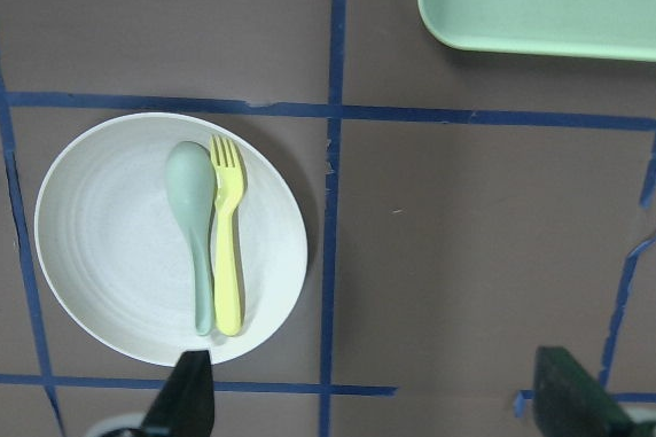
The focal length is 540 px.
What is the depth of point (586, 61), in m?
0.377
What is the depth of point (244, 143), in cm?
37.2
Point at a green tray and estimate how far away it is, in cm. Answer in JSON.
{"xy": [624, 9], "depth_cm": 36.5}
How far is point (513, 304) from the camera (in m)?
0.441
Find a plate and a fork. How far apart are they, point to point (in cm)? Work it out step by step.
Plate: pixel (111, 246), depth: about 42.1 cm
Fork: pixel (226, 160), depth: about 39.1 cm
Offset in the image plane: about 11.5 cm
Depth offset = 42.1 - 39.1 = 3.0 cm
Straight-line distance = sqrt(offset in the image plane^2 + depth offset^2) = sqrt(11.5^2 + 3.0^2) = 11.9 cm
